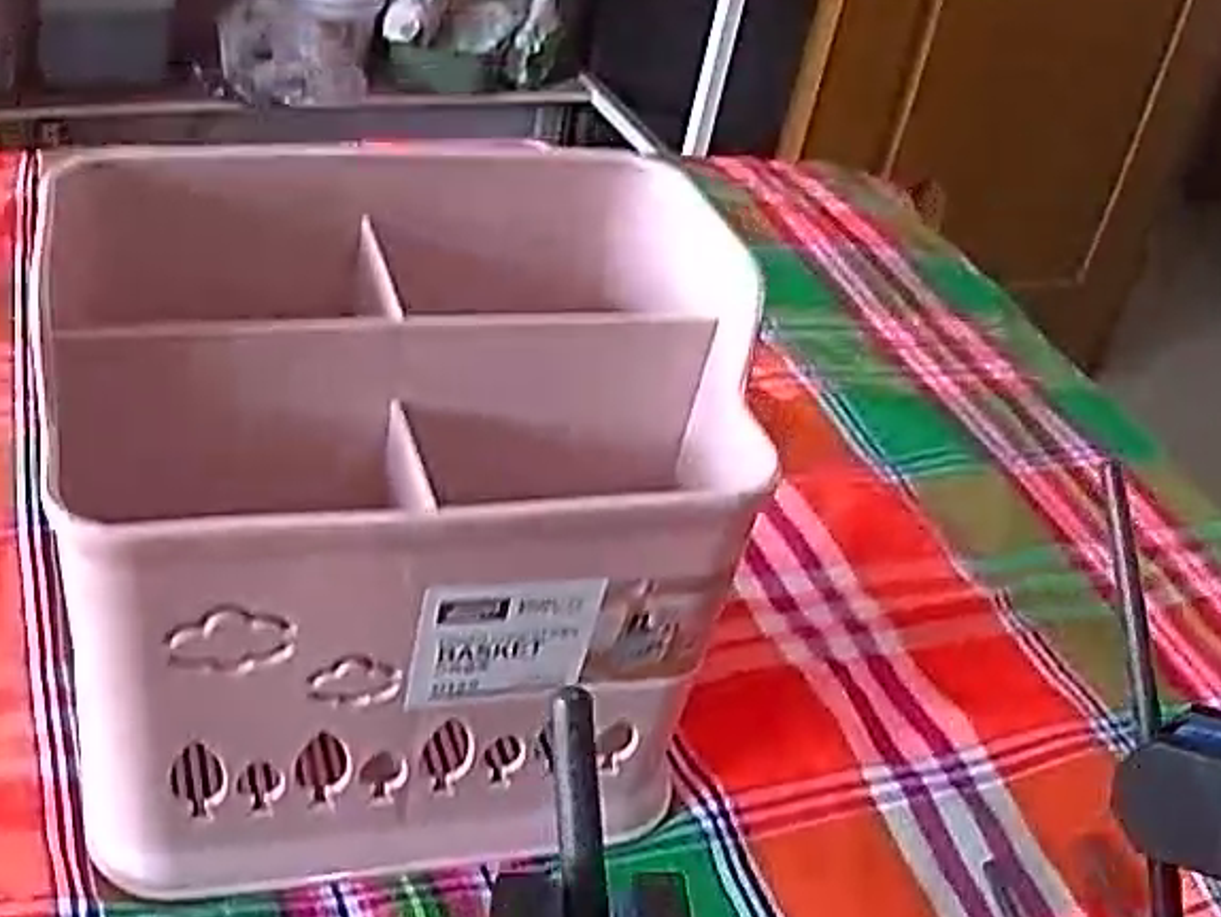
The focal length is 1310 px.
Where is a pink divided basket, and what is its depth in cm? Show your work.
Position in the image: (377, 554)
Endpoints: (48, 530), (772, 494)
Size in the image = √((772 - 48)² + (530 - 494)²) = 725 px
Physical size ≈ 14.0 cm
Distance = focal length × physical size / size in the image = 1310 × 14.0 / 725 = 25.3 cm
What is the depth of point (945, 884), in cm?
33.3
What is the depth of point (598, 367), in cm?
28.5
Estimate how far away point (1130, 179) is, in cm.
180.2
